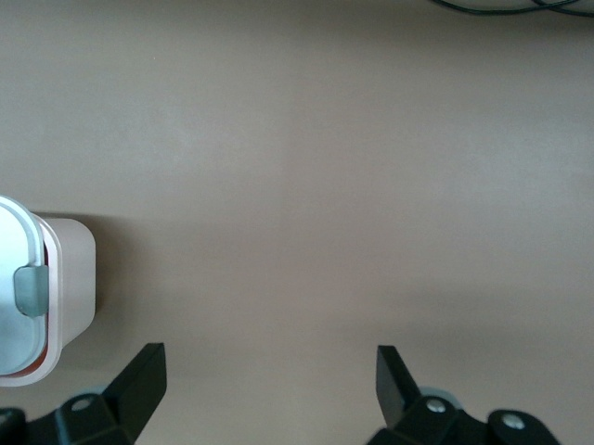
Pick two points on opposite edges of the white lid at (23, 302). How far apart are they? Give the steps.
Real size ≈ 20.3 cm
Edge pixels: (23, 207), (23, 369)
Size in pixels = 369 − 207 = 162 px
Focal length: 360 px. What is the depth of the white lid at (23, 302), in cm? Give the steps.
Depth = focal length × real size ÷ size in pixels = 360 × 20.3 ÷ 162 = 45.1 cm
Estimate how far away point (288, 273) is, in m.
0.60
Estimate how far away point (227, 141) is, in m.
0.58
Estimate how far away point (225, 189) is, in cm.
59.0
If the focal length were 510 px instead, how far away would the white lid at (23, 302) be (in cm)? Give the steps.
Depth = focal length × real size ÷ size in pixels = 510 × 20.3 ÷ 162 = 63.9 cm
